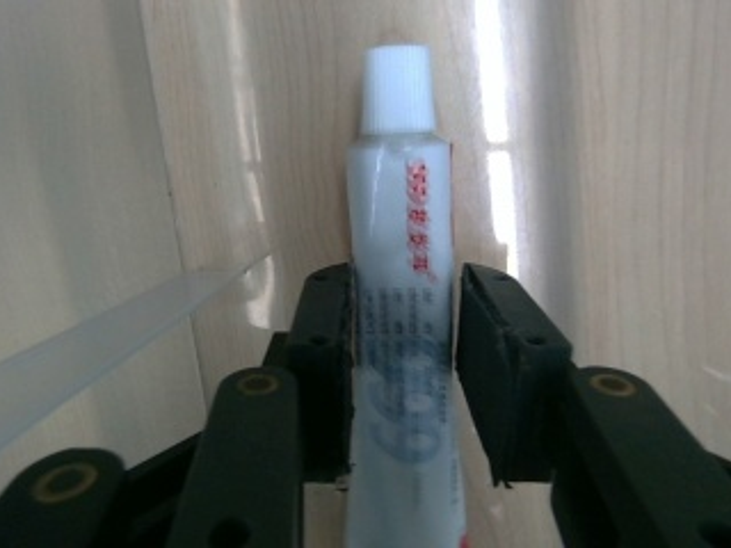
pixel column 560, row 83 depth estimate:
4.4 in
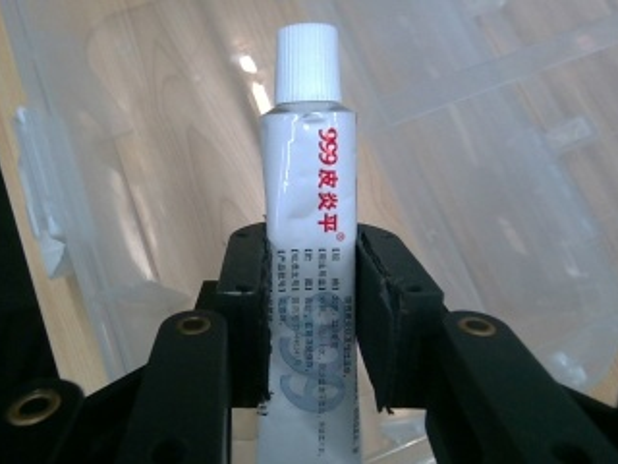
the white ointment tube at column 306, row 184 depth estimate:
3.7 in
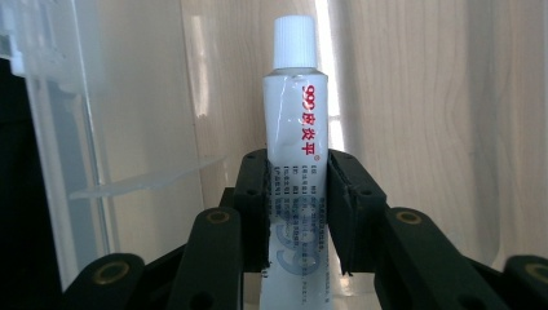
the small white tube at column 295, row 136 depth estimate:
3.6 in
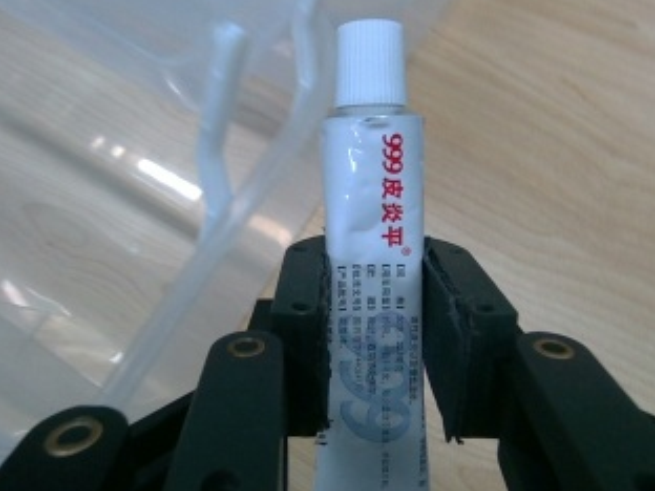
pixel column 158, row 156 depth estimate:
10.6 in
